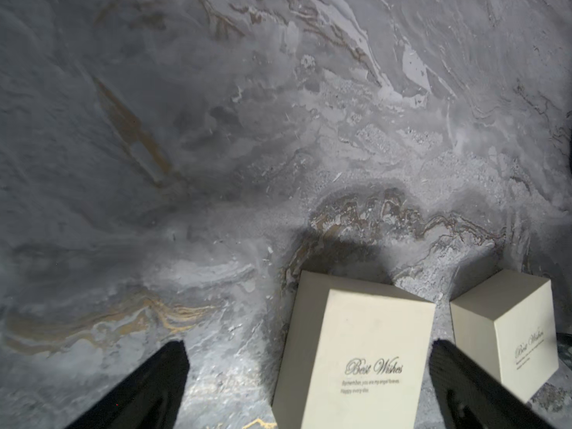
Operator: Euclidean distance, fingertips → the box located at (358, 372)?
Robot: 6cm
